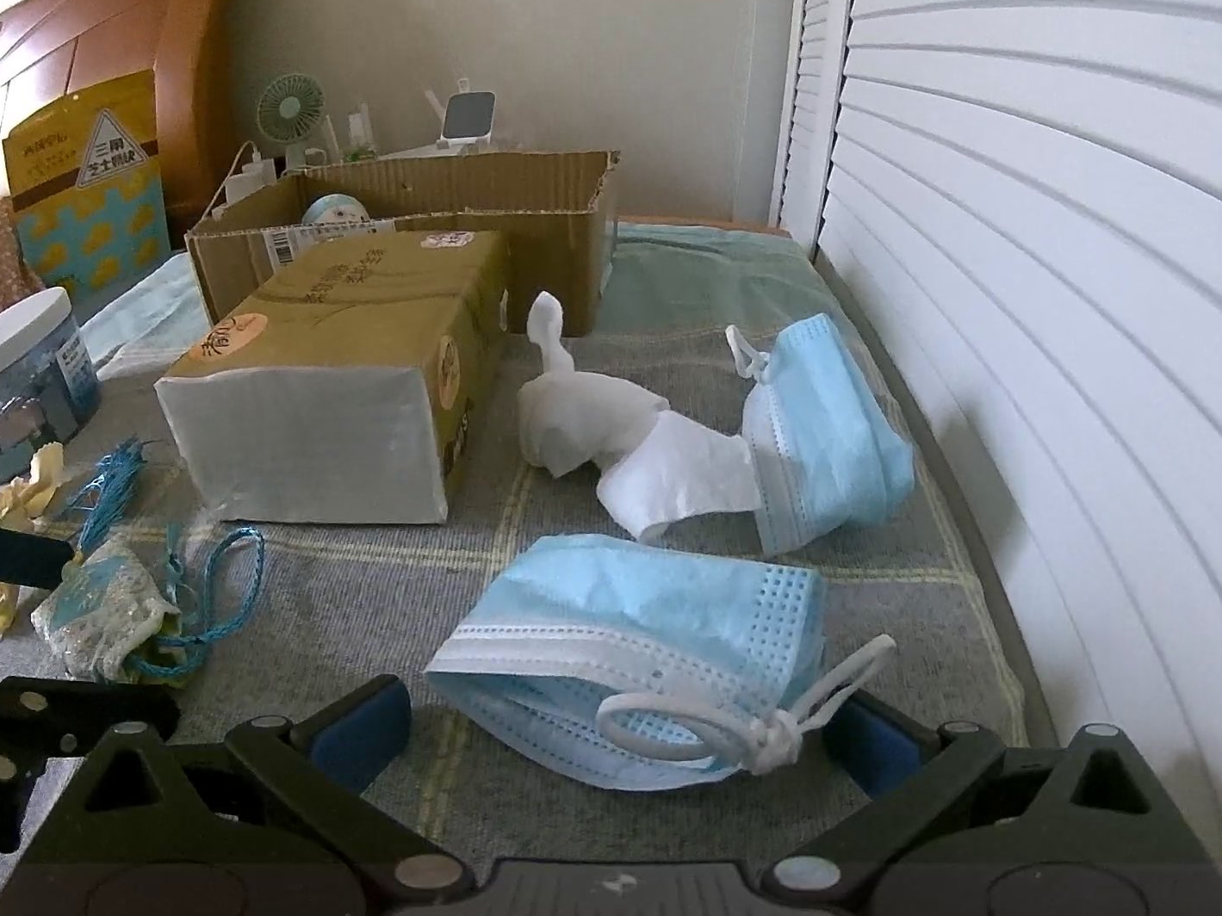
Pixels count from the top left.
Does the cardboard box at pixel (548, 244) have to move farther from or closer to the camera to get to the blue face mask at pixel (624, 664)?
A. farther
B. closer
B
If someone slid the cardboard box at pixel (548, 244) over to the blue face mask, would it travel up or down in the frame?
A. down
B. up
A
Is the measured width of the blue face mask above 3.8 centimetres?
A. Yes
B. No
A
